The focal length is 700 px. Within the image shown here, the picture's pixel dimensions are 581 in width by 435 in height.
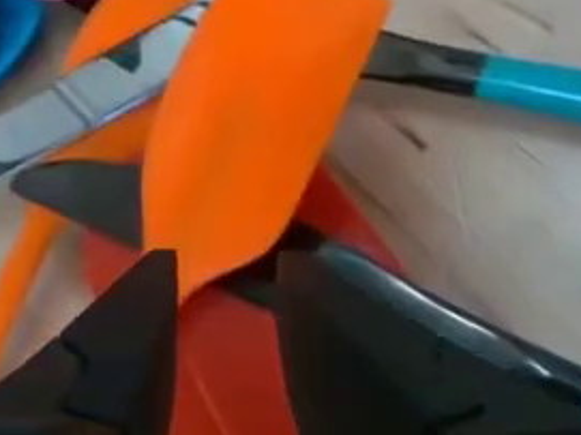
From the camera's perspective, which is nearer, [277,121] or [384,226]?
[277,121]

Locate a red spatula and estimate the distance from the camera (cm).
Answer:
[239,416], 14.6 cm

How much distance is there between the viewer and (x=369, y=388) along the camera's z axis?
7.3cm

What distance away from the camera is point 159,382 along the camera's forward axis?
0.265 feet

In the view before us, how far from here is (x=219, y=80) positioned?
140 mm

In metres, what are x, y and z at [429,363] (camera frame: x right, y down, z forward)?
(0.013, 0.014, 0.074)

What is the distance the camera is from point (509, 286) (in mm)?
154

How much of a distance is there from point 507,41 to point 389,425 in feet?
0.390

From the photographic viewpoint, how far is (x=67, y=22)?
0.709ft

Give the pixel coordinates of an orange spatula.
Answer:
(260,116)

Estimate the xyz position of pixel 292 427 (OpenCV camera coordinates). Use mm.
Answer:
(0, 41, 144)

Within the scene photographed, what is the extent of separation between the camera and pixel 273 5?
137mm

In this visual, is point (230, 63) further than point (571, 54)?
No

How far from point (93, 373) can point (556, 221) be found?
4.51 inches

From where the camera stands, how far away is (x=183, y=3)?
0.580ft

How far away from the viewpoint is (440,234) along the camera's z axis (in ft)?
0.529

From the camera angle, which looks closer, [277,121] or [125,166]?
[277,121]

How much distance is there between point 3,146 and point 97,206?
0.139ft

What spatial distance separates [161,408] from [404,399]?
3.2cm
